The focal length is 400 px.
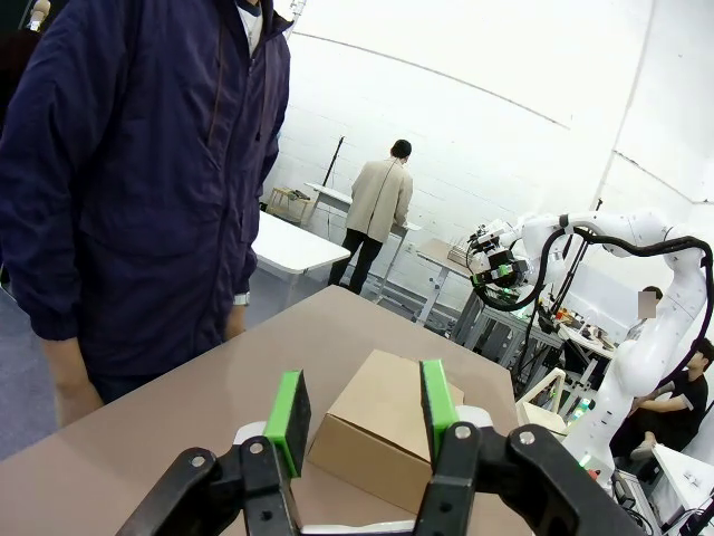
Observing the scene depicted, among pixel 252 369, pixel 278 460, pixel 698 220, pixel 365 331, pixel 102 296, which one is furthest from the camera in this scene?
pixel 698 220

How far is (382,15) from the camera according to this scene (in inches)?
155.65

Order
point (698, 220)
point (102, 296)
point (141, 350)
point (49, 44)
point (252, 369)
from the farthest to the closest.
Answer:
point (698, 220) > point (252, 369) > point (141, 350) > point (102, 296) > point (49, 44)

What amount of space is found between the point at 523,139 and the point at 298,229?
3.193m

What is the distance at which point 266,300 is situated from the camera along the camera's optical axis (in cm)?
282.3

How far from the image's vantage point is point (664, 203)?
11.481ft

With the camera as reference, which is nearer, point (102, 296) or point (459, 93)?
point (102, 296)

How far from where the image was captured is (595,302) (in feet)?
8.128

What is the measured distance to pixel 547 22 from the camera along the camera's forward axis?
3.442 meters

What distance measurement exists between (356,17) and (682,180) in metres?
4.147

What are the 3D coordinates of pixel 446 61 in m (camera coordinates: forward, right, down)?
(3.890, 0.952, -2.278)

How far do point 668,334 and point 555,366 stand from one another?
6.739ft

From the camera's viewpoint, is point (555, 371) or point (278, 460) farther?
point (555, 371)

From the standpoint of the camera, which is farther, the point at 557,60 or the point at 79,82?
the point at 557,60

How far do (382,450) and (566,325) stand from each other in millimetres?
2580

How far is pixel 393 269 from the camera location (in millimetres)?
4370

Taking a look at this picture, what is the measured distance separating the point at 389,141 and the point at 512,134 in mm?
1331

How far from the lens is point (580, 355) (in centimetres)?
257.5

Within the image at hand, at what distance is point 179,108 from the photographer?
435mm

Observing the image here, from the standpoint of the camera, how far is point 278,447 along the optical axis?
11.1 centimetres

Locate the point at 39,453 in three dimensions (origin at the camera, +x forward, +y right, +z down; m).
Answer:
(0.298, -0.335, 0.189)

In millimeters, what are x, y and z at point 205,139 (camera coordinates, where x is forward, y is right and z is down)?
(485, -199, -176)

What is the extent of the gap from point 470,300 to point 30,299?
314.5 centimetres
